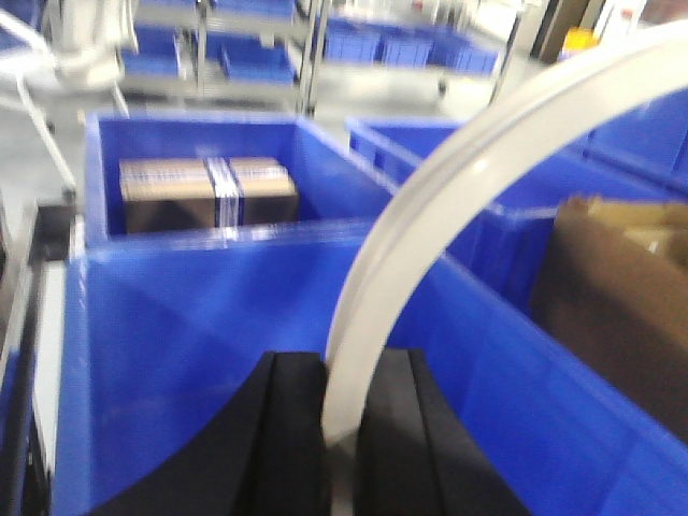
How far is the point at (152, 151) from where the picture was taken?
79.3 centimeters.
quick q: the point at (570, 264) under 40 centimeters from the cam?
Nope.
checking depth order, the point at (488, 452) or the point at (403, 135) nearer the camera?
The point at (488, 452).
Where along the depth axis is the point at (160, 411), counting from the camera?
48.4 centimeters.
What is the distance between the camera and the point at (550, 217)?
59.8 centimeters.
